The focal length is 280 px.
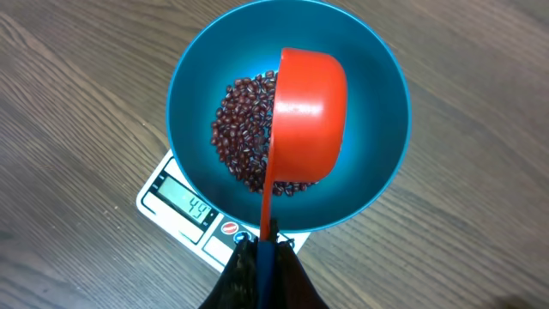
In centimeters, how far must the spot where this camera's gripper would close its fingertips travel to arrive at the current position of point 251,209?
11.5

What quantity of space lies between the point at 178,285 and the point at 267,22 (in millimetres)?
247

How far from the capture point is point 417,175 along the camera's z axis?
0.940ft

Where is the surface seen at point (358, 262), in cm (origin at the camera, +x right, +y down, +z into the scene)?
(8.4, 10.6, 27.0)

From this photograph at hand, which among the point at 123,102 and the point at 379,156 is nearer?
the point at 379,156

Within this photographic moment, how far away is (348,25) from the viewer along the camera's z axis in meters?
0.20

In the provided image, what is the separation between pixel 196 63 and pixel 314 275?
0.22 meters

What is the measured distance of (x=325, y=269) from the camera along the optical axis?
269 mm

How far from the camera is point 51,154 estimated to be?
0.922 ft

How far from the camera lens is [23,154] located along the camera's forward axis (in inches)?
11.05

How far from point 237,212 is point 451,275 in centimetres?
23.1

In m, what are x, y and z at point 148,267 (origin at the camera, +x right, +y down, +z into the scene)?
(-0.118, 0.109, 0.265)

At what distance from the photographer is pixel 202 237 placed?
0.26 m

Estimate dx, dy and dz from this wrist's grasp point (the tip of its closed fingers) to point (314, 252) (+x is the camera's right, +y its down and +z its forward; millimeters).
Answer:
(41, 62, 176)

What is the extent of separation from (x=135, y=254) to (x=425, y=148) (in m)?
0.31

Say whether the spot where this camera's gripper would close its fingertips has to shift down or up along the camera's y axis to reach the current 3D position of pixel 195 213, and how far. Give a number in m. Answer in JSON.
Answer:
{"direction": "down", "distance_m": 0.021}

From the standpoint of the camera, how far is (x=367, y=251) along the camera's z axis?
273 mm

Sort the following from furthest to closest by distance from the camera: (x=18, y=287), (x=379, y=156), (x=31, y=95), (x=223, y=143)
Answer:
(x=31, y=95) > (x=18, y=287) > (x=223, y=143) > (x=379, y=156)

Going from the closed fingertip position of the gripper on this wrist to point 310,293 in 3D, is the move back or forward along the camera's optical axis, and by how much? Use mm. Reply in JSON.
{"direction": "back", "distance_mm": 35}

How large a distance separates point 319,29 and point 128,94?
20.7 cm

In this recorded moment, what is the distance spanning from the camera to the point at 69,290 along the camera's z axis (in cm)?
26.0

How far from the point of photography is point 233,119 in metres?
0.24

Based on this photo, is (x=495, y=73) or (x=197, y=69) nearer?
(x=197, y=69)

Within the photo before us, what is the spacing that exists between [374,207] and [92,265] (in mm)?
281

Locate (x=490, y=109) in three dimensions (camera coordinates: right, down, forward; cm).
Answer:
(23.8, -4.8, 30.1)

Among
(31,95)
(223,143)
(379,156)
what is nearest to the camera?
(379,156)
